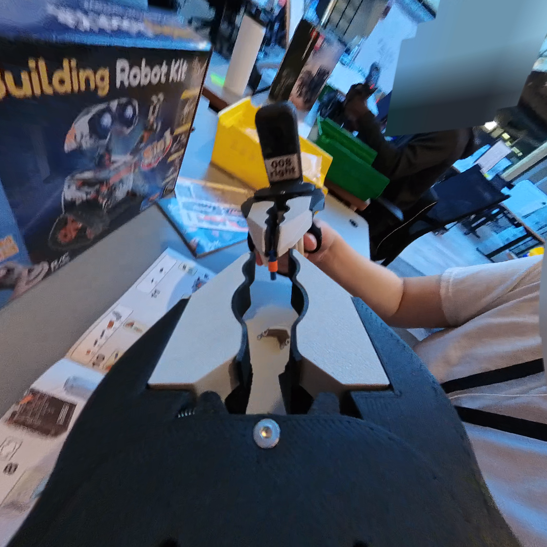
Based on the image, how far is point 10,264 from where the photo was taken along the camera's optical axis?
205 mm

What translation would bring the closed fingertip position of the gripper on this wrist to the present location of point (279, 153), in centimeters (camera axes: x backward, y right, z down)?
(-11.5, 0.8, -12.5)

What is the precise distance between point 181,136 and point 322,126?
673 millimetres

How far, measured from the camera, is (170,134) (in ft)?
0.994

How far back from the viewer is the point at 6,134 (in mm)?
144

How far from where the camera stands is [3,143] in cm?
14.5

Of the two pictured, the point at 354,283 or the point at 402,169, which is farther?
the point at 402,169

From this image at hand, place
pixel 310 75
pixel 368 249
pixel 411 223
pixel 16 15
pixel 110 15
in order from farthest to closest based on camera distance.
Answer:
pixel 411 223 → pixel 310 75 → pixel 368 249 → pixel 110 15 → pixel 16 15

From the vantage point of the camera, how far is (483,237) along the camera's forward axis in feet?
15.817

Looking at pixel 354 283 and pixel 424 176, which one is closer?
pixel 354 283

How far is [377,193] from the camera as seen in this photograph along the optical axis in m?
0.798

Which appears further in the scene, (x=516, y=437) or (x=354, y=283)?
(x=354, y=283)

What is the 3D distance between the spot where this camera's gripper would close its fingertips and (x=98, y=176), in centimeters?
21.3

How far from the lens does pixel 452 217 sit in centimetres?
111.6

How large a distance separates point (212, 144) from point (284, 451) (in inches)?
26.50

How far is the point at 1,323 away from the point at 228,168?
470 mm

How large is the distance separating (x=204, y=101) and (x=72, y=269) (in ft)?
2.338

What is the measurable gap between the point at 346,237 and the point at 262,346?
44.4cm

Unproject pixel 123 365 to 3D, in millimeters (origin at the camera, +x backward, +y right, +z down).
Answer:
(-69, -45, 28)

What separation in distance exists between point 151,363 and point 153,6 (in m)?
3.661

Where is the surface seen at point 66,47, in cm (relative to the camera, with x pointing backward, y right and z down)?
(-14.5, -13.1, -14.3)

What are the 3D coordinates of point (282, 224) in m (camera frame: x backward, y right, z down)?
(-0.187, 0.007, -0.040)

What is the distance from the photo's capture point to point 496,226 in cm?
496.6

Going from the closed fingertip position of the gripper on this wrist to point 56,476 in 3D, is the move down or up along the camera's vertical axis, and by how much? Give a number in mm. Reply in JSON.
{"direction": "down", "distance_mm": 56}

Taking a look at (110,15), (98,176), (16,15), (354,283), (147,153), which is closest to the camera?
(16,15)

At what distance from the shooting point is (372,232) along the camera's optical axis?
125.4 centimetres

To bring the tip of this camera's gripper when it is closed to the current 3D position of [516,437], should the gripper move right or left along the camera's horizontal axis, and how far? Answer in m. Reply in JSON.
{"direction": "right", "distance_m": 0.256}
